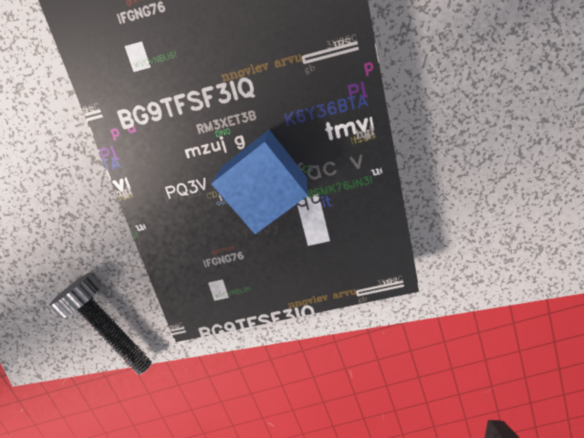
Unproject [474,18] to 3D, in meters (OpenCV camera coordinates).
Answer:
(0.092, -0.101, 0.238)

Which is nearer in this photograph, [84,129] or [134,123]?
[134,123]

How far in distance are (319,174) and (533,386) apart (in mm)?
218

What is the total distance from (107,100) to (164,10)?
5.0 centimetres

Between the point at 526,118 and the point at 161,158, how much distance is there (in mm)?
194

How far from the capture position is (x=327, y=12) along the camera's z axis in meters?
0.21

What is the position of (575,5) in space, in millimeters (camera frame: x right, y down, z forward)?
(141, -106, 235)

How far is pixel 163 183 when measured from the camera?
0.24 m

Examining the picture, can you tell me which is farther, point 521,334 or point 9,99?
point 521,334

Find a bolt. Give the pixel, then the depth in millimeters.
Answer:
(99, 320), 283 millimeters

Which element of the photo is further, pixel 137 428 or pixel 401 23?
pixel 137 428

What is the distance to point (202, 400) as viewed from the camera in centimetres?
32.8

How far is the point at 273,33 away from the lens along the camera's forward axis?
0.696 ft

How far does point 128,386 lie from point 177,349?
4.9 centimetres

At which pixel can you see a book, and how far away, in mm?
[207, 109], 224 mm

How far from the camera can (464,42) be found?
0.794 feet

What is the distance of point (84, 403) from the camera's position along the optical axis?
0.33 m

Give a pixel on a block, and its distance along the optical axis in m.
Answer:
(261, 182), 0.206 m

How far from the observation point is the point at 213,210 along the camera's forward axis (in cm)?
24.2

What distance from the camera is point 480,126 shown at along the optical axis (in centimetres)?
25.7
